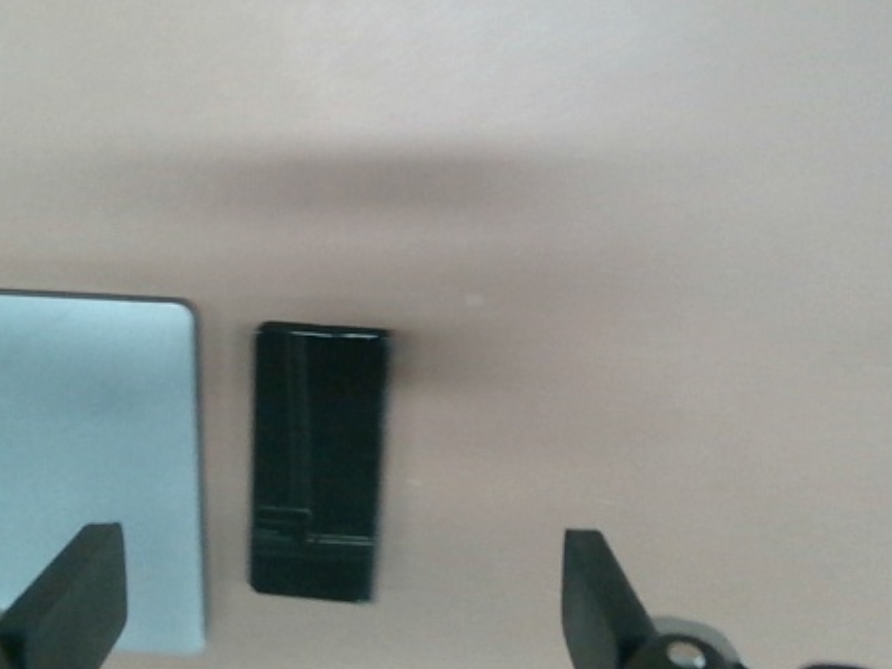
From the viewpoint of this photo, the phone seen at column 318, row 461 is 0.403 m away.
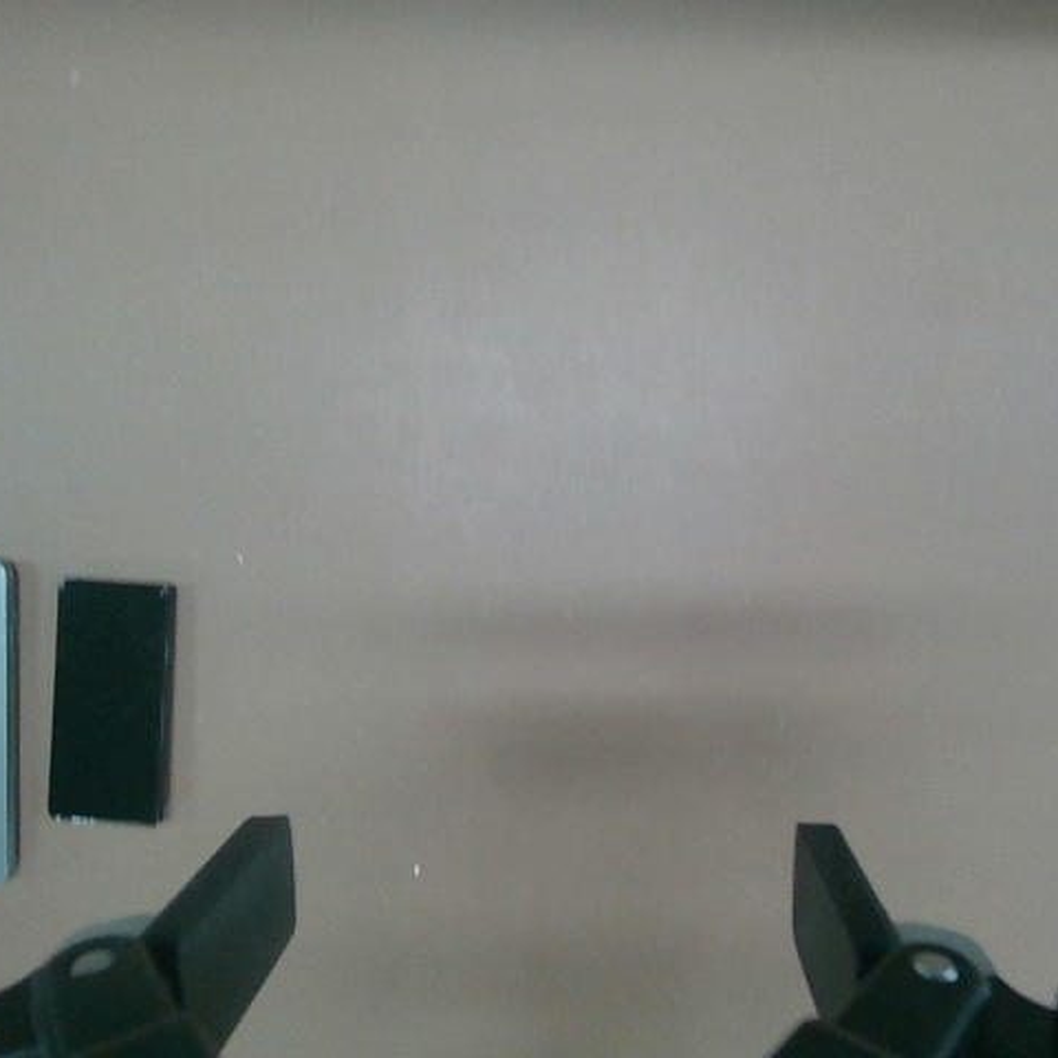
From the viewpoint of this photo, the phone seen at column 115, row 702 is 0.543 m away.
